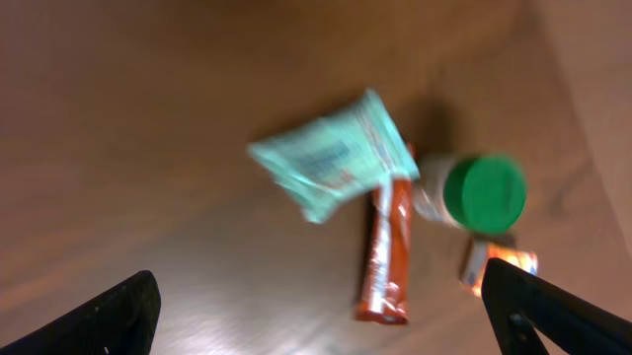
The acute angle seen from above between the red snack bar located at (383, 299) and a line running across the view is 90 deg.
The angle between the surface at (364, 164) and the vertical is 87 deg.
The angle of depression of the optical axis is 74 deg.
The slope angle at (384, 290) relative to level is 6 deg.
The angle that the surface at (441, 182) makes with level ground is 88 deg.
